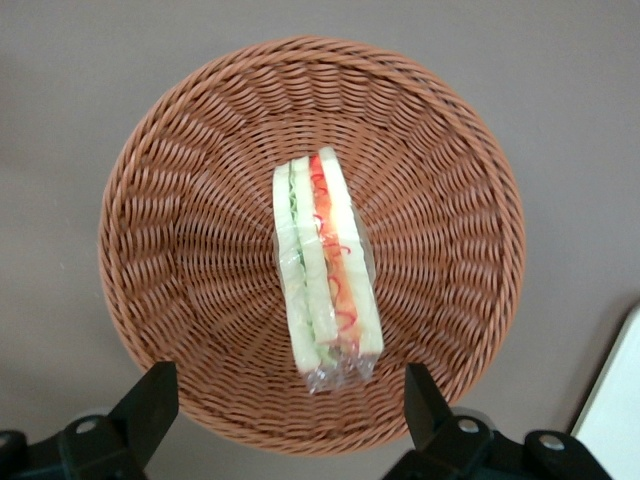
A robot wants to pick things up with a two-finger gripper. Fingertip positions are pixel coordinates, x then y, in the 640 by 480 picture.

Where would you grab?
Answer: [[265, 323], [400, 275]]

